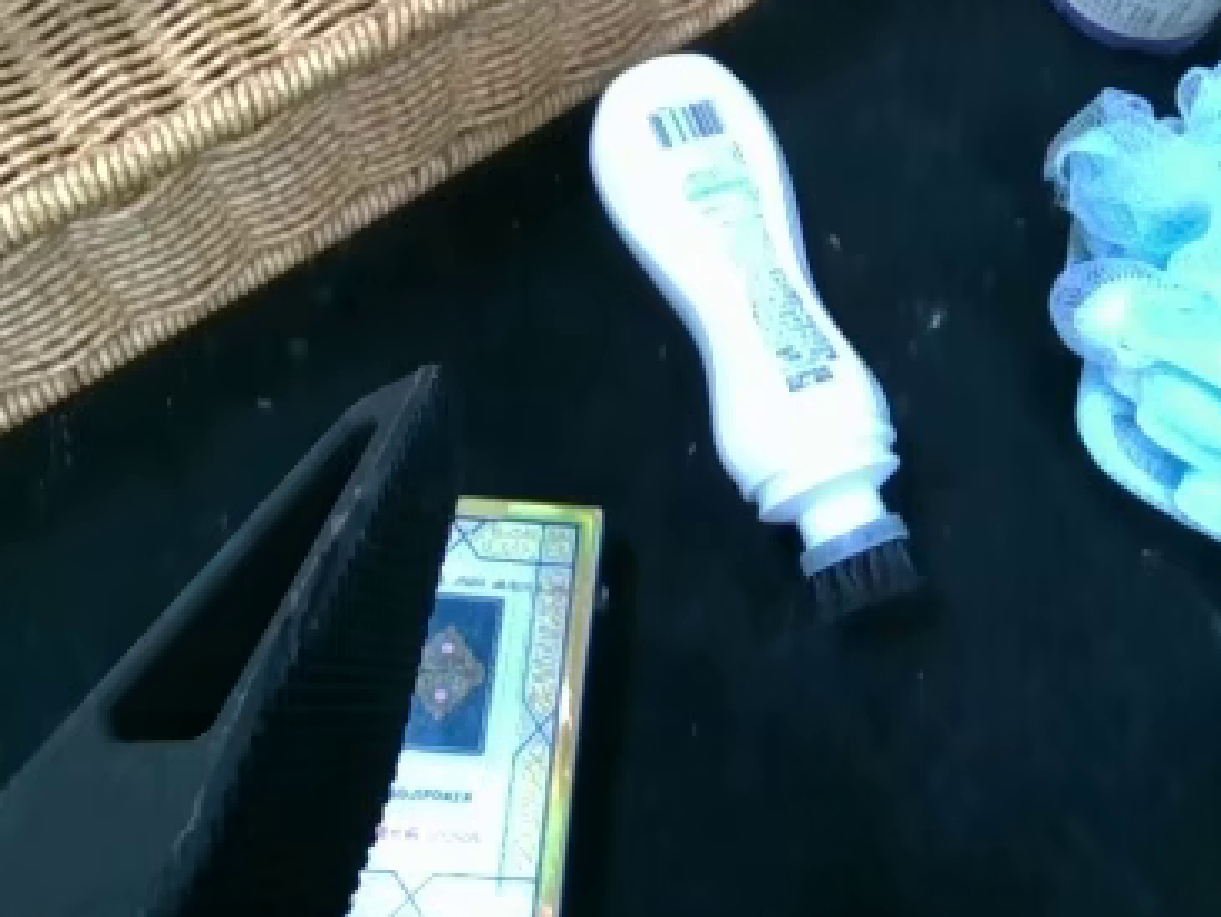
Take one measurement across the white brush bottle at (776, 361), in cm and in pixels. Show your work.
True size ~ 14.7 cm
Edges: (641, 64), (884, 597)
Apparent size = sqrt((884 - 641)**2 + (597 - 64)**2) = 586 px
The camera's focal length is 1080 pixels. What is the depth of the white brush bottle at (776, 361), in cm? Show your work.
Distance from the camera = focal length * true size / apparent size = 1080 * 14.7 / 586 = 27.1 cm
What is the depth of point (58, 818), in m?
0.066
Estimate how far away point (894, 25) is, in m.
0.334
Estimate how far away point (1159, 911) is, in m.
0.256
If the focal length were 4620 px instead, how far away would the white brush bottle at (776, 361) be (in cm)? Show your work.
Distance from the camera = focal length * true size / apparent size = 4620 * 14.7 / 586 = 115.9 cm
